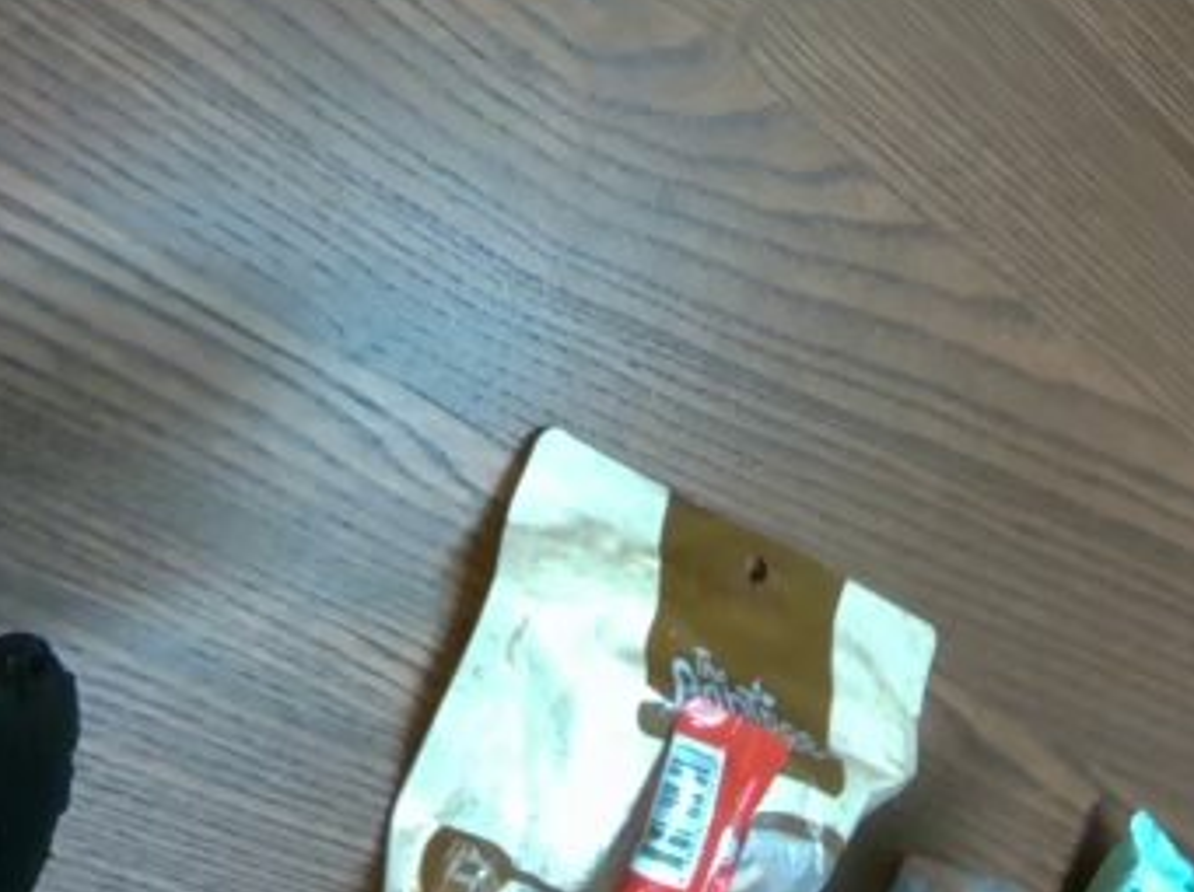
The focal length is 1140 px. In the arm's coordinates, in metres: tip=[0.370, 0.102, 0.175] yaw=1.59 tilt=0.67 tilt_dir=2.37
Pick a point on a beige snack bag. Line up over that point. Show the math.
Beige snack bag: pixel (656, 610)
Where the gripper would land: (251, 440)
Error right in the picture ≈ 0.094 m
Error up in the picture ≈ -0.046 m
Picture right, in the arm's axes = (cos(yaw), sin(yaw)) = (cos(1.59), sin(1.59)) = (-0.019, 1.000)
Picture up, in the arm's axes = (-sin(yaw), cos(yaw)) = (-1.000, -0.019)
Move = error right × picture right + error up × picture up = 0.094 × (-0.019, 1.000) + (-0.046) × (-1.000, -0.019) = (0.044, 0.095) m
Goal = tip + move = (0.370, 0.102) + (0.044, 0.095) = (0.414, 0.197) m
Distance to move = √(0.044² + 0.095²) = 0.105 m
Lined up already (within 0.02 m)? 0.105 ≥ 0.02, so no
